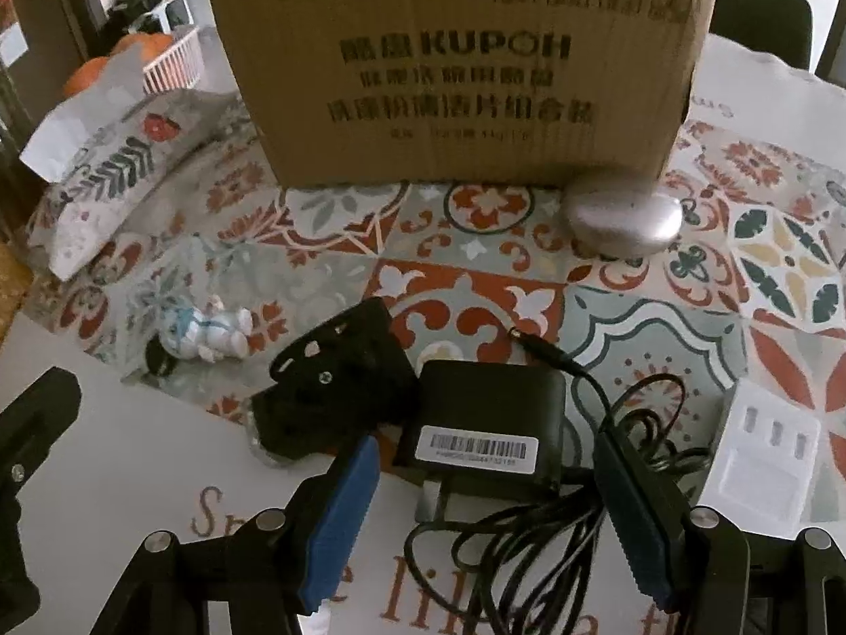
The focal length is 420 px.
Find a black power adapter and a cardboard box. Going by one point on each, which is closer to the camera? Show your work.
Black power adapter: at (484, 429), depth ≈ 12.7 cm
Cardboard box: at (495, 46), depth ≈ 15.3 cm
Depths: 12.7 < 15.3
Answer: black power adapter
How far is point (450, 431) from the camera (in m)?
0.128
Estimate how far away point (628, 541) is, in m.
0.080
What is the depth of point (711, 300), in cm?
18.5
